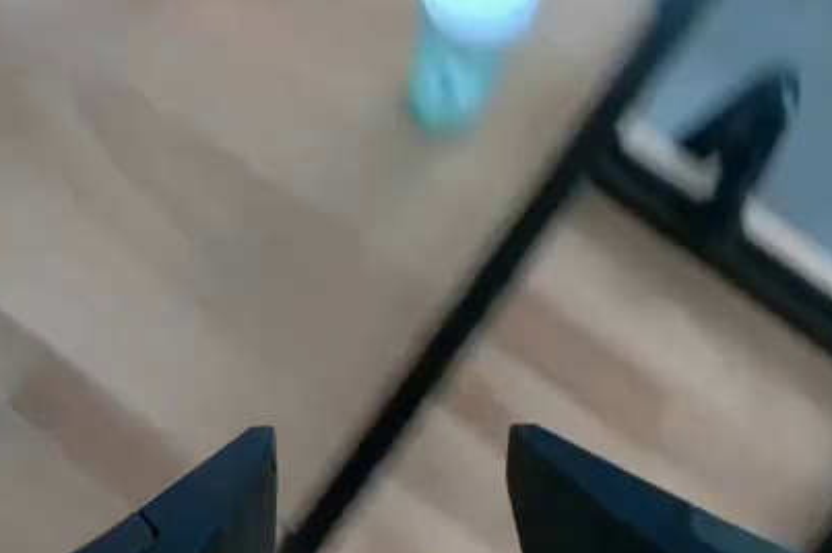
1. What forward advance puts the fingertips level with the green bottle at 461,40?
2.6 in
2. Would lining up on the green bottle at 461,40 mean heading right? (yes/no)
yes
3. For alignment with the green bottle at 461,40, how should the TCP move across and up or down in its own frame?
0.6 in to the right / 2.6 in up
